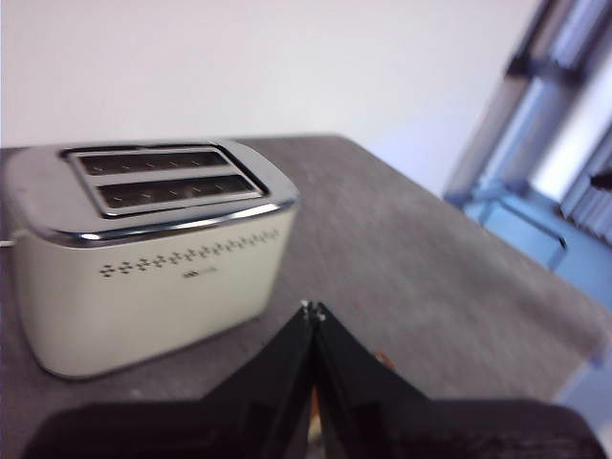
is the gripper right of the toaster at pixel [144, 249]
yes

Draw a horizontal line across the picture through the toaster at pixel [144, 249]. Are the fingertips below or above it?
below

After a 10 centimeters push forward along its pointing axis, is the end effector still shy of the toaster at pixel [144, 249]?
yes

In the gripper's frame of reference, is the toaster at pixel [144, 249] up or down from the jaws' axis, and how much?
down by 6.2 centimeters

